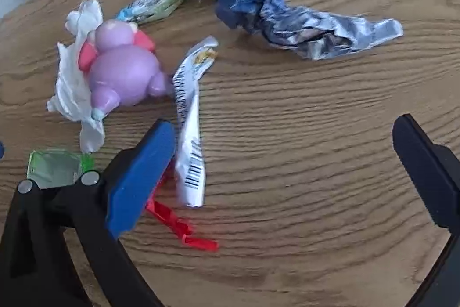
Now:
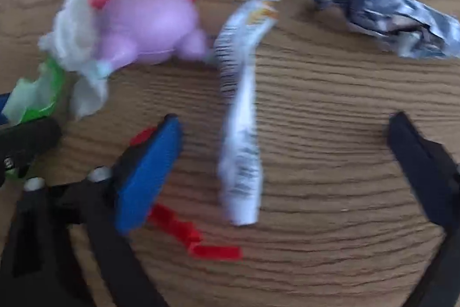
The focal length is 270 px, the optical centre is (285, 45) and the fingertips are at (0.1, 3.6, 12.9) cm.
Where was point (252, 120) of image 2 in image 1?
[198, 131]
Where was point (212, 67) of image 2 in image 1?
[174, 98]
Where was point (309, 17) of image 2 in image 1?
[245, 42]
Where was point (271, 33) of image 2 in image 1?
[214, 64]
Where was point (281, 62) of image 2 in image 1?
[225, 84]
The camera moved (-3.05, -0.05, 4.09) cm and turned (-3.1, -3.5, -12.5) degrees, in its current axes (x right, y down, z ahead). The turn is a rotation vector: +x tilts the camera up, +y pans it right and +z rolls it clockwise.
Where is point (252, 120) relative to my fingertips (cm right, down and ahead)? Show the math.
In image 1: (198, 131)
Lens distortion: too large to triangulate
Estimated depth: about 10.0 cm
Right of the camera: about -1.3 cm
Down from the camera: about 2.9 cm
Offset = (right, down, depth) - fingertips = (-1.3, 2.9, 10.0) - (0.1, 3.6, 12.9) = (-1.4, -0.7, -2.9) cm
Between the fingers? maybe
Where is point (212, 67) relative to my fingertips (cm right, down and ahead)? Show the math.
In image 1: (174, 98)
Lens distortion: too large to triangulate
Estimated depth: about 13.4 cm
Right of the camera = (x - centre x) * depth / focal length = (212 - 285) * 13.4 / 270 = -3.6 cm
Down from the camera = (y - centre y) * depth / focal length = (67 - 45) * 13.4 / 270 = 1.1 cm
Offset = (right, down, depth) - fingertips = (-3.6, 1.1, 13.4) - (0.1, 3.6, 12.9) = (-3.7, -2.5, 0.5) cm
Between the fingers? no
